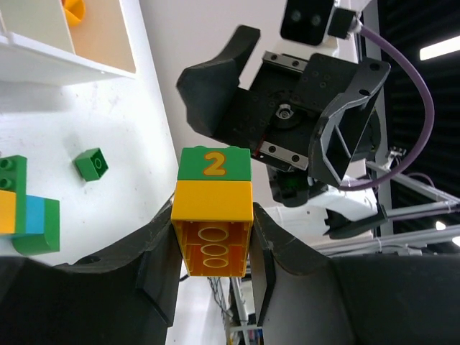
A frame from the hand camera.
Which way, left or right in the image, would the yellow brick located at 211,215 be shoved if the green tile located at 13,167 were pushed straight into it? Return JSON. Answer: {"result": "right"}
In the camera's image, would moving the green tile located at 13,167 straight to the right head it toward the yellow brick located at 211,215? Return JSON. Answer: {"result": "yes"}
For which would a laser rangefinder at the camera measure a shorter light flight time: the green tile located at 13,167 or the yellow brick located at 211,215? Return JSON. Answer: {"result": "the yellow brick"}
